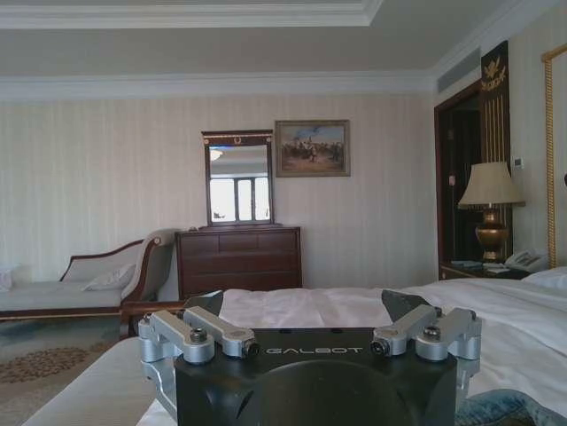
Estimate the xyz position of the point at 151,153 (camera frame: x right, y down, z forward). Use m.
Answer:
(-1.414, -0.683, 3.676)

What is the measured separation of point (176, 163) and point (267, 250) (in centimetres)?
137.6

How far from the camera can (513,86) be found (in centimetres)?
260.3

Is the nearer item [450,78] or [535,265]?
[535,265]

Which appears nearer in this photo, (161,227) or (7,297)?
(7,297)

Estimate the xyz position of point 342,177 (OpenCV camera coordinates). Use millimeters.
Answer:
(625, -443, 3800)

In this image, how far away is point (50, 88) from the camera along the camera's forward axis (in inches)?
141.30

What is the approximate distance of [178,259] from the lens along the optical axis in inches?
127.92

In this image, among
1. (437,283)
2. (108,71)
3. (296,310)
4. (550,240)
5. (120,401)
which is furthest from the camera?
(108,71)

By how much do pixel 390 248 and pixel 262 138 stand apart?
5.985 ft

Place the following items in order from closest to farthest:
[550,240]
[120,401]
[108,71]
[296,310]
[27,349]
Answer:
[120,401] < [296,310] < [550,240] < [27,349] < [108,71]

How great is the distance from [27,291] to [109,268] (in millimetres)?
694

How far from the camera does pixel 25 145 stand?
3.589 metres

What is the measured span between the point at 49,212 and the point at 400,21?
3803mm

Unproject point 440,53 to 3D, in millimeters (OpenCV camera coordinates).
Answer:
(1520, -1600, 3378)

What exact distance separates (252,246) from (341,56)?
2011 millimetres

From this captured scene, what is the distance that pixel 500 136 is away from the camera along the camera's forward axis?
2.726 m

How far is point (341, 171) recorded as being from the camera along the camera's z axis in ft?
12.448

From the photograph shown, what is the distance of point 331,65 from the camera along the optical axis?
3548 mm

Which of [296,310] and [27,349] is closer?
[296,310]

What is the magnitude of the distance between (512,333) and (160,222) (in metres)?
3.317

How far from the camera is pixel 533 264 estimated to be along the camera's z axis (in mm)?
2135

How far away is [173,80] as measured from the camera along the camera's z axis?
3.650 meters
